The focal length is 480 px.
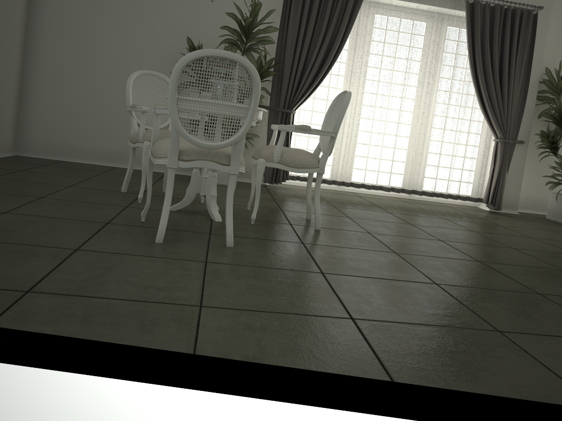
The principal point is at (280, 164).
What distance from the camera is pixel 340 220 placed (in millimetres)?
4110

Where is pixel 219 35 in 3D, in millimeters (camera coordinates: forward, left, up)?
(5287, 668, 1408)

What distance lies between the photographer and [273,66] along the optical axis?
5.61 metres

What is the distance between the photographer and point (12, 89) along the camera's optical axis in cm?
545

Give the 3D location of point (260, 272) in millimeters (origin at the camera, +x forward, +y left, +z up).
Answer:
(2328, 96, -519)

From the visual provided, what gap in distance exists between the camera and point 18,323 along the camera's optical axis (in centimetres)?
148

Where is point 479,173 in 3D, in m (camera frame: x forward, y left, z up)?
(6.29, -2.57, -0.11)

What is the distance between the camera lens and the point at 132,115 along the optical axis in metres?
4.07

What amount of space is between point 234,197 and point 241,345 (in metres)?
3.11

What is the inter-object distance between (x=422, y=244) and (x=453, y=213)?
90.6 inches

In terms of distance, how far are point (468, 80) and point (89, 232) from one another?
202 inches

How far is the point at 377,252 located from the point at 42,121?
175 inches

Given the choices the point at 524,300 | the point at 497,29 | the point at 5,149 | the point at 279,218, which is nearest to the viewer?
the point at 524,300

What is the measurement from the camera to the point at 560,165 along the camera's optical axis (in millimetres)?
5962

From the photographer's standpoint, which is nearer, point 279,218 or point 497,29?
point 279,218

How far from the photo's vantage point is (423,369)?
1533 mm

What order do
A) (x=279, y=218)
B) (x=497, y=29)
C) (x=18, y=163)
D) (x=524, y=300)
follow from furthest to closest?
(x=497, y=29) → (x=18, y=163) → (x=279, y=218) → (x=524, y=300)

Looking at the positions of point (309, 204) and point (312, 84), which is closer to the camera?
point (309, 204)

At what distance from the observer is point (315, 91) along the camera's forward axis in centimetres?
601

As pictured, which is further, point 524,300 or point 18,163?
point 18,163

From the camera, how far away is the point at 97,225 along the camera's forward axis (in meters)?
2.84

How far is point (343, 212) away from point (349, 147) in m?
1.70

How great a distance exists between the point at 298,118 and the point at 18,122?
3305 millimetres
